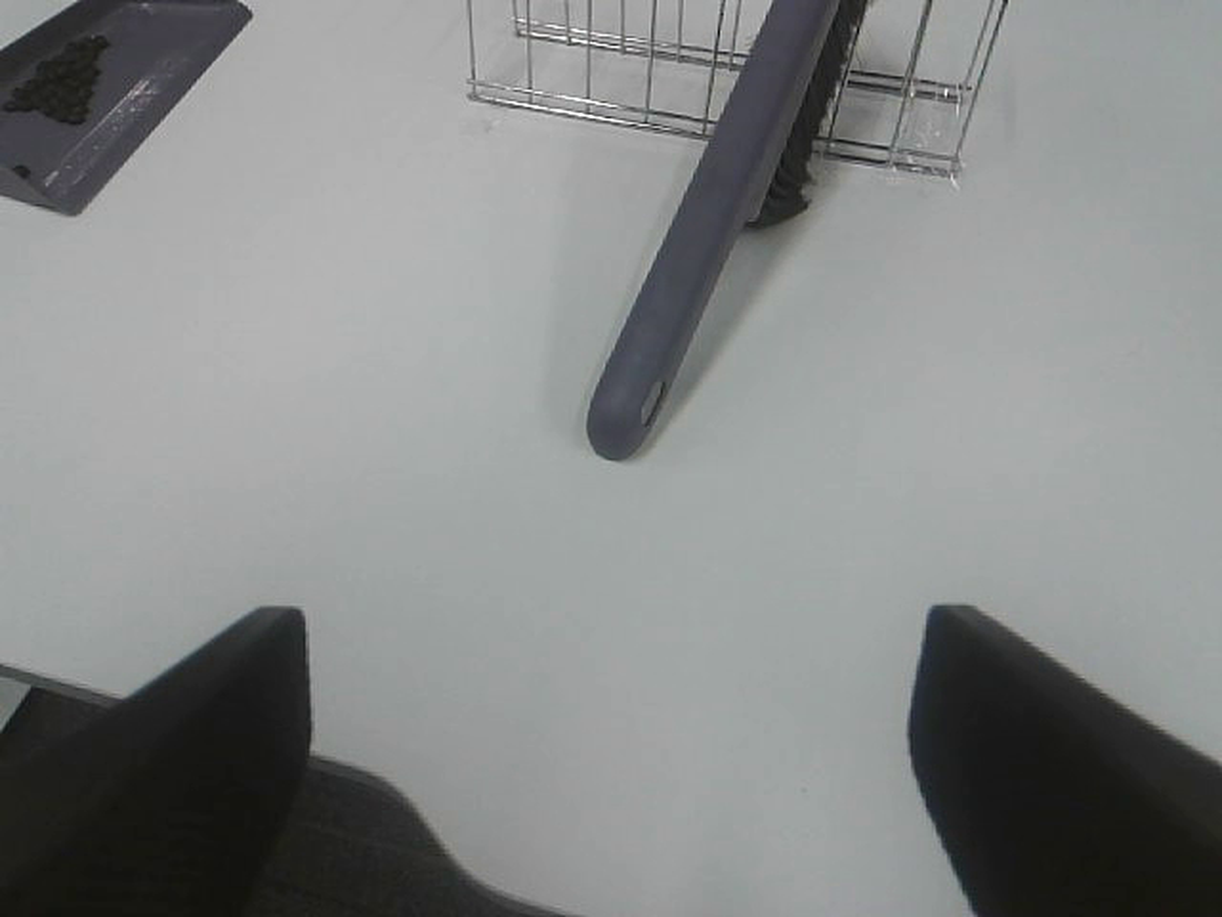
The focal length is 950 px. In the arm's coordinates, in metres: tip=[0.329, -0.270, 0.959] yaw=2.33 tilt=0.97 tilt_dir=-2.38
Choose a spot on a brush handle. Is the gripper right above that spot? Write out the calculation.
Brush handle: pixel (695, 268)
Spot straight below the gripper: below the picture
Offset right in the picture: about 0.044 m
Offset up in the picture: about 0.252 m
Picture right, in the arm's axes = (cos(yaw), sin(yaw)) = (cos(2.33), sin(2.33)) = (-0.688, 0.725)
Picture up, in the arm's axes = (-sin(yaw), cos(yaw)) = (-0.725, -0.688)
Move = offset right * picture right + offset up * picture up = 0.044 * (-0.688, 0.725) + 0.252 * (-0.725, -0.688) = (-0.213, -0.141) m
Goal = tip + move = (0.329, -0.270) + (-0.213, -0.141) = (0.116, -0.411) m
Distance to move = sqrt((-0.213)^2 + (-0.141)^2) = 0.255 m
Lined up (within 0.02 m)? 0.255 >= 0.02, so no
